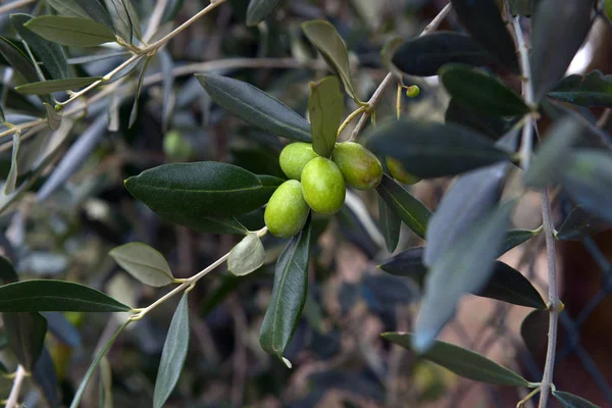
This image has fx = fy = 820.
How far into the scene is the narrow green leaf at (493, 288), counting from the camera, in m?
About 0.307m
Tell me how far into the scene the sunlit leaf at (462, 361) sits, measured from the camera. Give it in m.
About 0.306m
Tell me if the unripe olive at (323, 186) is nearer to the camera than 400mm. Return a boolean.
True
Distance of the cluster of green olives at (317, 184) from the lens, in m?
About 0.287m
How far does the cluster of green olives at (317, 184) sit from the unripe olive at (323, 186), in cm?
About 0.2cm
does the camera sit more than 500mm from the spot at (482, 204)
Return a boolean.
False
